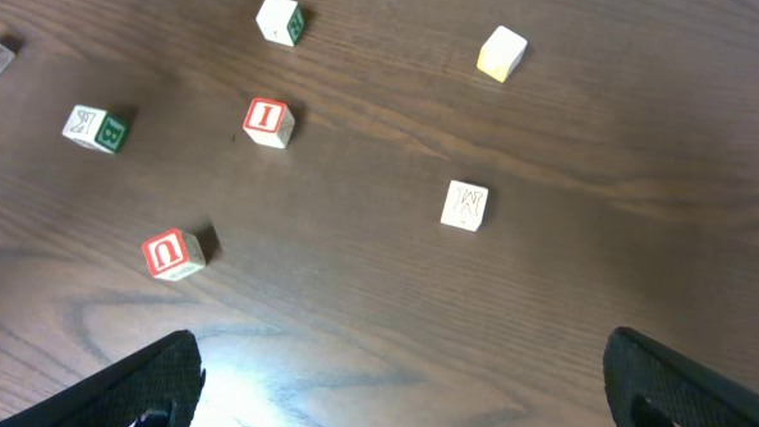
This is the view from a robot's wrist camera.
Is the x-value of the pale block located at [467, 198] larger than that of the green-sided block located at [111, 134] in the image? Yes
From the camera's view, would pushing the green-sided block located at [111, 134] on its left side make it slide toward the pale block located at [467, 198]? Yes
If you covered the half of the photo that does show the butterfly block located at [174, 255], which half would stay visible, right or left? Right
